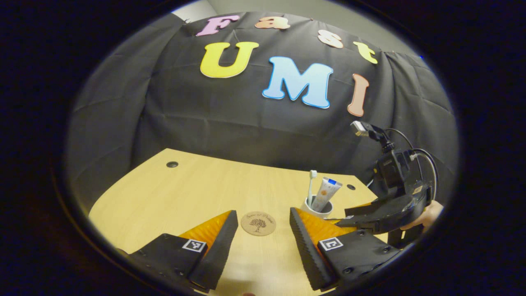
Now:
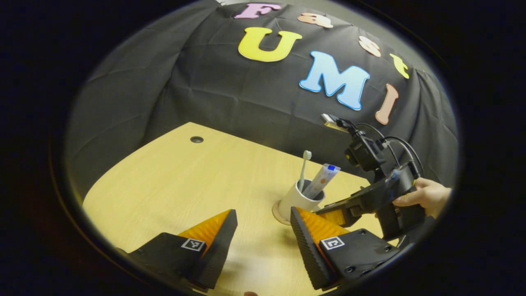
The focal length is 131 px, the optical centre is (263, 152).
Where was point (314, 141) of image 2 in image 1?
[288, 149]
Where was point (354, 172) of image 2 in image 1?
[339, 171]
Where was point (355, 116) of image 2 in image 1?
[326, 114]
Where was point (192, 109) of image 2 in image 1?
[168, 135]
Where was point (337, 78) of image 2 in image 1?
[299, 80]
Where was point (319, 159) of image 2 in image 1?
[298, 165]
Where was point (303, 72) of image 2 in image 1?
[264, 81]
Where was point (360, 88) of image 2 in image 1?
[325, 85]
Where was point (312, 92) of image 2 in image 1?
[276, 100]
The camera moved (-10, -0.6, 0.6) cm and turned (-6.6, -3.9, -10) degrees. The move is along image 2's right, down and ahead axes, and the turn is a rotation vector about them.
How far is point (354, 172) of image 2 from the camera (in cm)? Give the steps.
Match in image 1: (339, 171)
Lens distortion: too large to triangulate
Depth ~ 83.0 cm
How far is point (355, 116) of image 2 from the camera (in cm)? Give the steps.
Match in image 1: (326, 114)
Lens distortion: too large to triangulate
Depth ~ 66.1 cm
